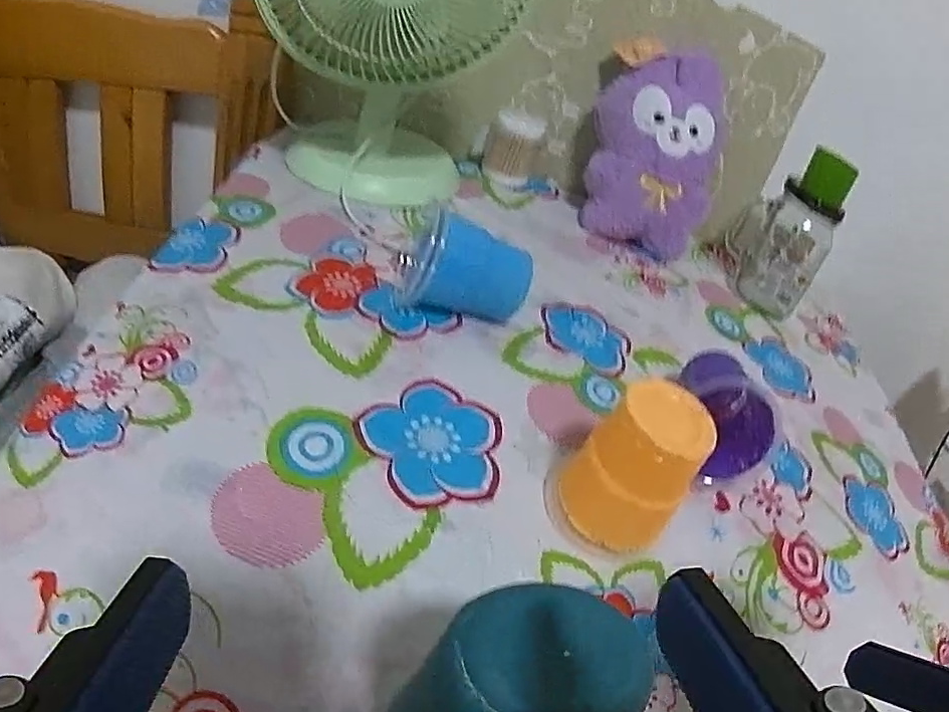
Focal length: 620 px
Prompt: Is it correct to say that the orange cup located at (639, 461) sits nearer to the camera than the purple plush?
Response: yes

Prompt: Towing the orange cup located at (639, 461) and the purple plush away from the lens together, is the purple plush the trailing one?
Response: no

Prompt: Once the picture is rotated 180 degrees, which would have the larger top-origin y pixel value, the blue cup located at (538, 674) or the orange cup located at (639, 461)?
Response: the orange cup

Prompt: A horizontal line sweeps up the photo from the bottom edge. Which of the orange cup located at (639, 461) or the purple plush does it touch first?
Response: the orange cup

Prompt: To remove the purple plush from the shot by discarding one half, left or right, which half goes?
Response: right

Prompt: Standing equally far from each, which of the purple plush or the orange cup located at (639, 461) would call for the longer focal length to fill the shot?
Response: the orange cup

